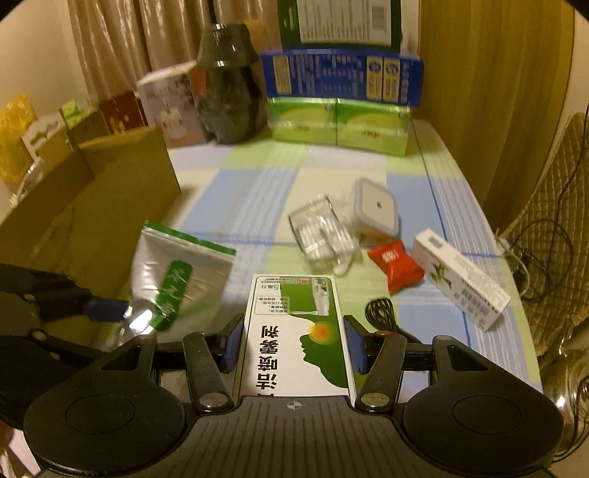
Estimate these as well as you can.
<question>How much distance separates the camera from the dark jar near (228,85)? Give it in inches. Return JSON.</question>
<answer>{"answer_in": 17.4}</answer>
<question>What depth does the camera see the point at (335,260) at? Give it in inches. Return JSON.</question>
<answer>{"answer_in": 12.1}</answer>
<question>I'm trying to figure out if the point at (364,158) or the point at (428,191) is closer to the camera. Which? Return JSON.</question>
<answer>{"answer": "point at (428,191)"}</answer>
<question>Report the depth value at the point at (283,250). Give it in inches. Return JSON.</question>
<answer>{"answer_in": 13.0}</answer>
